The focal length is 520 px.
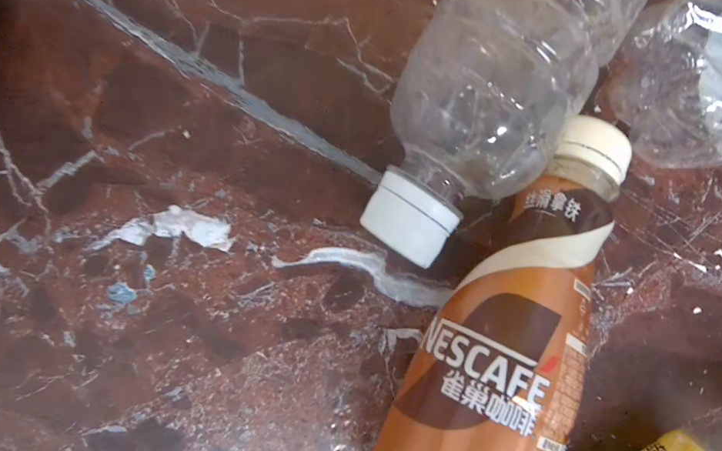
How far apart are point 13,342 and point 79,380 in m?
0.030

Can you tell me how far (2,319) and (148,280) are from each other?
0.058 m

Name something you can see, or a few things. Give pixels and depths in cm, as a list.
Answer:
- brown Nescafe bottle (486,416): 15.9 cm

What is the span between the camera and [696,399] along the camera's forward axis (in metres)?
0.214

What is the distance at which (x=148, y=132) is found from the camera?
0.221 meters

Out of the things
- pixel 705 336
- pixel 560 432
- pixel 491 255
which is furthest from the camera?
pixel 705 336

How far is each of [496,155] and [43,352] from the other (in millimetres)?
191

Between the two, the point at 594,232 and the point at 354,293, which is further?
the point at 354,293

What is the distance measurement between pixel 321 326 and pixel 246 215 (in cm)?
5.3

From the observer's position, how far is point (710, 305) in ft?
0.702

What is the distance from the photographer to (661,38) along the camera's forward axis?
176mm

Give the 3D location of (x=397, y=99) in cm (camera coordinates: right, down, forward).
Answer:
(1.3, -4.1, 17.5)

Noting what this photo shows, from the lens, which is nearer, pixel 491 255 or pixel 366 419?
pixel 491 255

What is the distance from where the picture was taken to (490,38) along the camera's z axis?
16.0 centimetres

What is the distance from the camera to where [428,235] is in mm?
176

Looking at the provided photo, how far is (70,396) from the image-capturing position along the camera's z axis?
221 mm

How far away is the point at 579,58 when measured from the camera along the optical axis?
0.161 metres

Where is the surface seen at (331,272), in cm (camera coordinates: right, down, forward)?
(-1.1, 1.8, 21.9)
